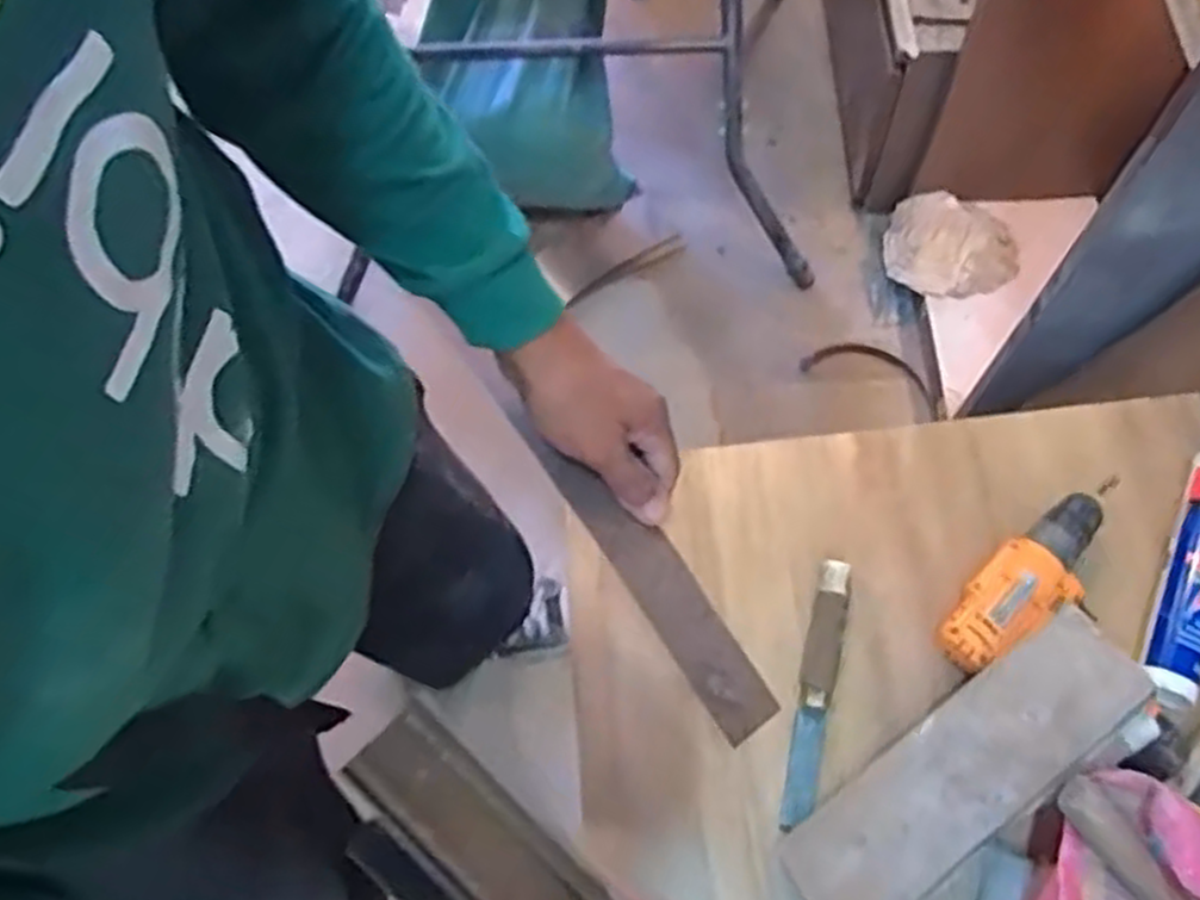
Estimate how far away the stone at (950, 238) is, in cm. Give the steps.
Edges: (882, 244), (1017, 245)
True span ≈ 22.7 cm
Span in the image = √((1017 − 882)² + (245 − 244)²) = 135 px
Focal length ≈ 930 px
Depth = focal length × true span / span in the image = 930 × 22.7 / 135 = 156.4 cm
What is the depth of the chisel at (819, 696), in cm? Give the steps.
Edges: (838, 559), (793, 827)
True span ≈ 21.6 cm
Span in the image = √((838 − 793)² + (827 − 559)²) = 272 px
Depth = focal length × true span / span in the image = 930 × 21.6 / 272 = 73.9 cm
